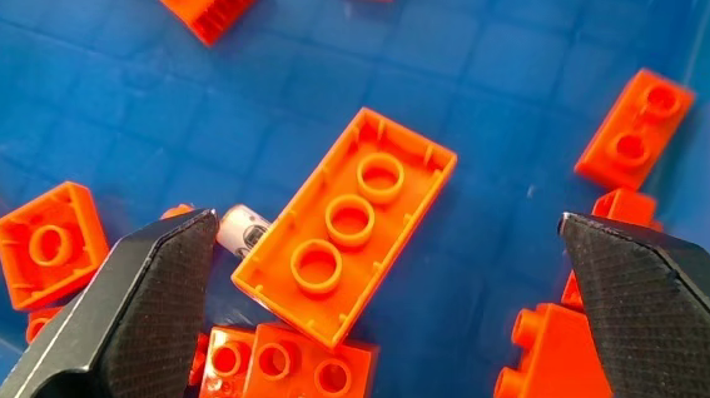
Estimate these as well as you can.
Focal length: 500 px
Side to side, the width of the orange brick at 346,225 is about 3 cm.
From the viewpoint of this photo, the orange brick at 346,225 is 13 cm away.
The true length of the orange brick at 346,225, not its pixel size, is 6 cm.
